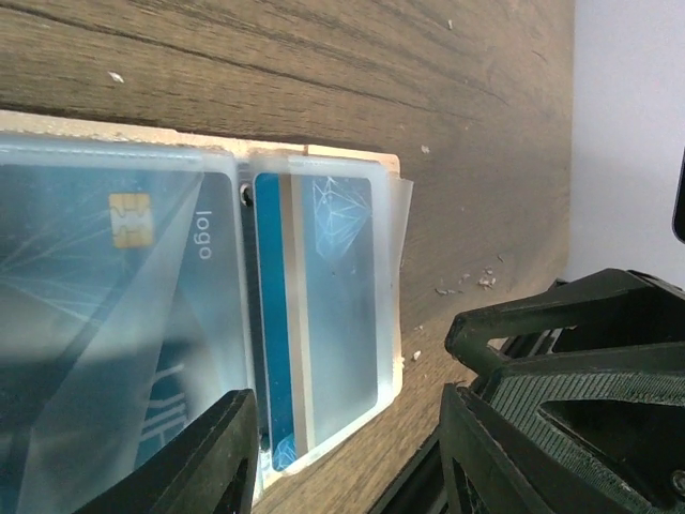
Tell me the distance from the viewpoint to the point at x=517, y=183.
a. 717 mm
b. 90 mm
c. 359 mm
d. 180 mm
c
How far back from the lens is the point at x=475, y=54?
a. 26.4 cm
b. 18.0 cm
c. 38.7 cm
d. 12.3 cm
a
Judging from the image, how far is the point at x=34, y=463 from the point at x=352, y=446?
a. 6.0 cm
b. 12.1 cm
b
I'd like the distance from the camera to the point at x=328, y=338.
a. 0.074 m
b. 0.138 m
b
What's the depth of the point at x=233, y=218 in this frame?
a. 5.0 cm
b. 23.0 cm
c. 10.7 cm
c
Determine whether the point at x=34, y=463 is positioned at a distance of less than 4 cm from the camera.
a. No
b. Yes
a
